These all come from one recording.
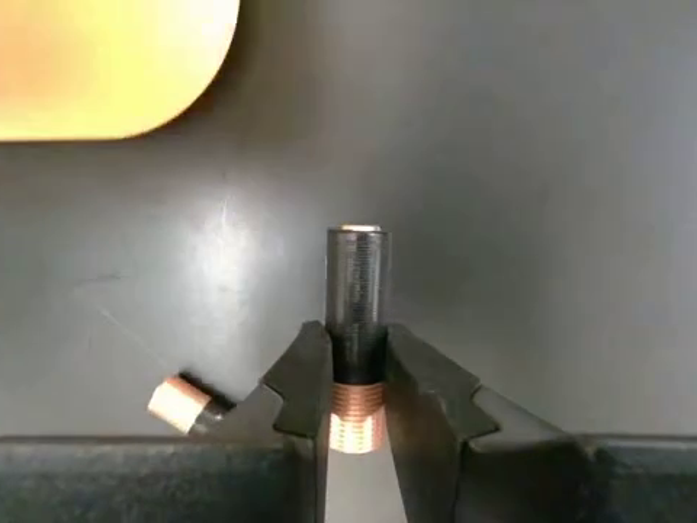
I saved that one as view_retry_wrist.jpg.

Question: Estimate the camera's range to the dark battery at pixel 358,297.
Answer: 3.7 inches.

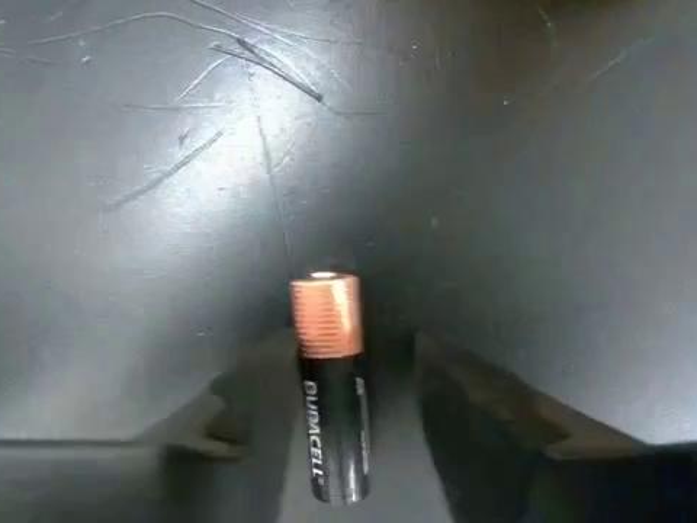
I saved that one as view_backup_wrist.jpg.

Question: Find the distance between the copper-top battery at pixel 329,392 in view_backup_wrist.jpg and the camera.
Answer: 3.7 inches.

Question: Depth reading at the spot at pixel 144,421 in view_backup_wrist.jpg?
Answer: 4.1 inches.

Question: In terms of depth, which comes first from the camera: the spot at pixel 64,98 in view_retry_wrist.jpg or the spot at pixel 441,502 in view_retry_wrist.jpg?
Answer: The spot at pixel 441,502 in view_retry_wrist.jpg.

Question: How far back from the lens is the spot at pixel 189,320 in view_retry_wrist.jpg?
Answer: 6.5 inches.

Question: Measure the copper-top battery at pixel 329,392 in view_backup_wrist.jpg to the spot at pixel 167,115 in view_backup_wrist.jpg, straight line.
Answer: 2.7 inches.

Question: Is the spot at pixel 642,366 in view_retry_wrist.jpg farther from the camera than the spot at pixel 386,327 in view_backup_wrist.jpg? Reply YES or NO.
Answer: YES.

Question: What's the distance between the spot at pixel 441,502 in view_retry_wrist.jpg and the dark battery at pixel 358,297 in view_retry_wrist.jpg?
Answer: 1.6 inches.

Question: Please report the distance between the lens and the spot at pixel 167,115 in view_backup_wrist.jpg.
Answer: 3.9 inches.

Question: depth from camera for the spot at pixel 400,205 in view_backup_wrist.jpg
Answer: 3.8 inches.

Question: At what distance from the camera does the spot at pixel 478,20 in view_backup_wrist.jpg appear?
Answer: 3.7 inches.

